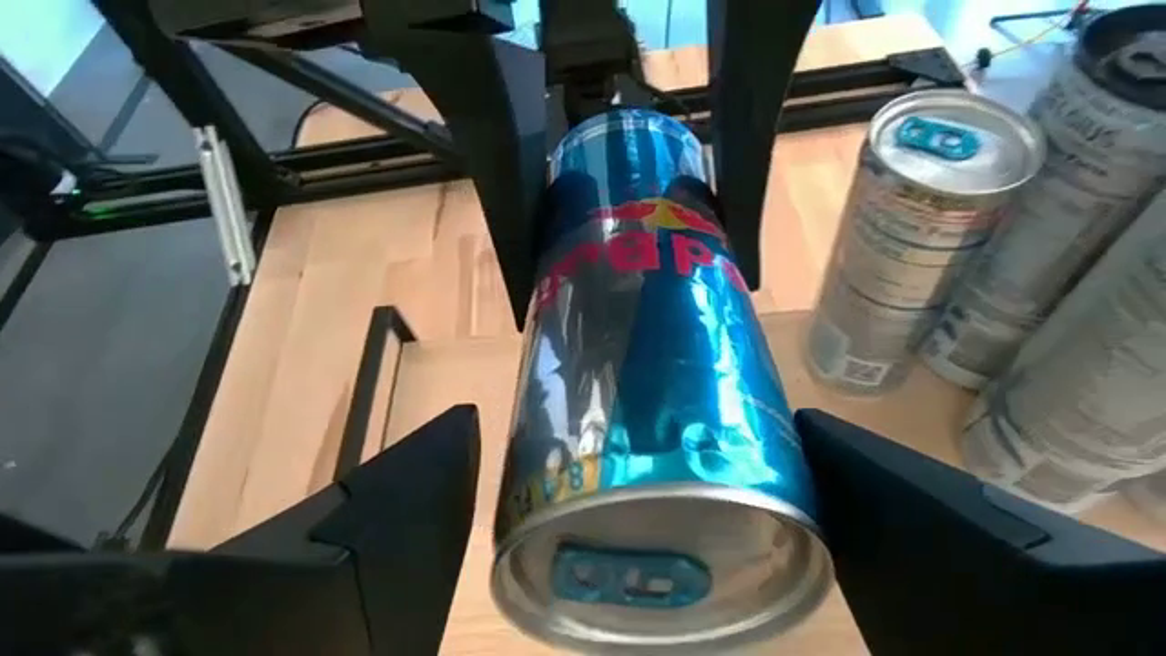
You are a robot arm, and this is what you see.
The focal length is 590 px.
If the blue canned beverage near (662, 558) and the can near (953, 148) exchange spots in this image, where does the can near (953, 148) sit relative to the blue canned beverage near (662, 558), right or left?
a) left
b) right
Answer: a
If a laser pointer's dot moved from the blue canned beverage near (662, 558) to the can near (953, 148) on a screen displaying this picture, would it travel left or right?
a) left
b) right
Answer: b
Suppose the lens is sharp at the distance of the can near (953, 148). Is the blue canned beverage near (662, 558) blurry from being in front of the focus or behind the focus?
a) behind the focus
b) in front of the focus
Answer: b
